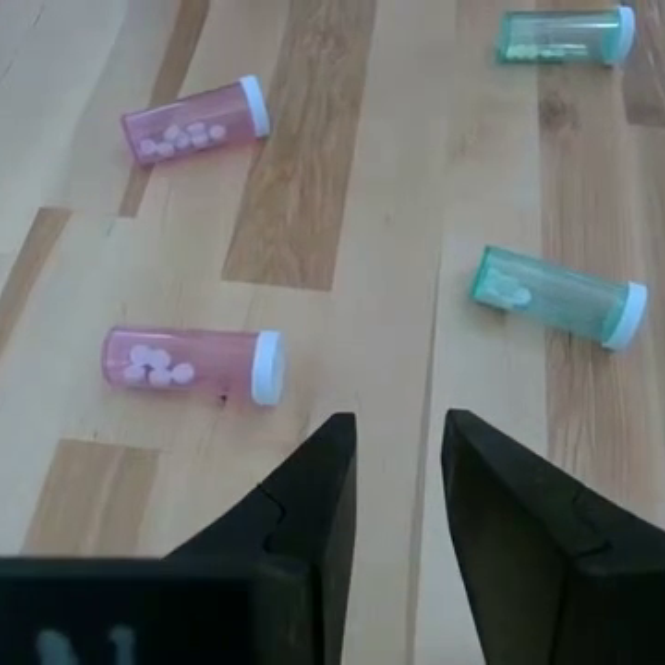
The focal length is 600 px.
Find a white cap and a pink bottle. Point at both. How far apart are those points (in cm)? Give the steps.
White cap: at (268, 368), depth ~ 20.9 cm
Pink bottle: at (215, 119), depth ~ 26.8 cm
Offset across the image ~ 11.3 cm
Depth offset = 26.8 - 20.9 = 5.9 cm
Distance = sqrt(offset across the image**2 + depth offset**2) = sqrt(11.3**2 + 5.9**2) = 12.7 cm
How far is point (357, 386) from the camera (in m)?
0.226
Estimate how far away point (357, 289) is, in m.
0.245
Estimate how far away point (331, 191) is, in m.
0.268
